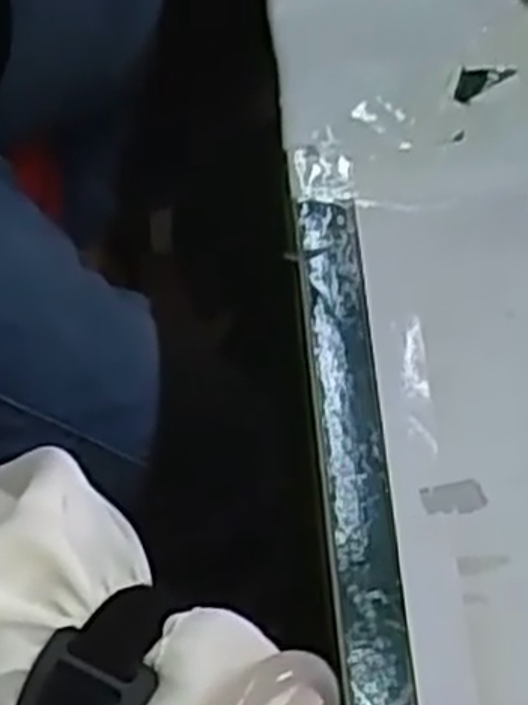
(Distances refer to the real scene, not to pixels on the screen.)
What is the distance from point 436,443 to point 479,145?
0.158m

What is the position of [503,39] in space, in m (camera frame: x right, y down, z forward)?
(0.112, -0.145, 0.536)

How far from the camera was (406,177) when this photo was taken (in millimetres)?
480

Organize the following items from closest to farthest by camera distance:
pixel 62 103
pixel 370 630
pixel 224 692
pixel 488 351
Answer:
pixel 224 692
pixel 370 630
pixel 488 351
pixel 62 103

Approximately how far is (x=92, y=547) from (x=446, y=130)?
27.5 centimetres

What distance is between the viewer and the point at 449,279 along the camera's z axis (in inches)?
17.44

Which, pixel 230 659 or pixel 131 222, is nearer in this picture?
pixel 230 659

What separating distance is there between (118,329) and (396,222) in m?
0.268

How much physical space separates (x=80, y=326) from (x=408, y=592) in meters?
0.366

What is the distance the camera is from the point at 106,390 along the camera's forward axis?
0.665m

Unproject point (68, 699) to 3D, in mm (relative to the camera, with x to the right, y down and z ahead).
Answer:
(-54, 95, 279)

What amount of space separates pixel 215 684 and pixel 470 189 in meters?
0.273

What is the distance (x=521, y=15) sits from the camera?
1.787ft

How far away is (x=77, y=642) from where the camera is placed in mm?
288

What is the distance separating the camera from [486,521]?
1.265 feet

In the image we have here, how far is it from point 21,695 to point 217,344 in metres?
0.853

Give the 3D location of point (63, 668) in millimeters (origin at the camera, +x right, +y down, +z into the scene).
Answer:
(-56, 87, 283)

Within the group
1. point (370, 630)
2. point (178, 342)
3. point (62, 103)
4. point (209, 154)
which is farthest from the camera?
point (178, 342)

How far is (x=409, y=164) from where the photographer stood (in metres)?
0.485

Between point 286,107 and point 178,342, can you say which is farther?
point 178,342

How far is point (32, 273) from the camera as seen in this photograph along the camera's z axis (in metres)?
0.675

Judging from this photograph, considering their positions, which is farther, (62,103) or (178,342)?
(178,342)

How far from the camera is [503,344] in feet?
1.422
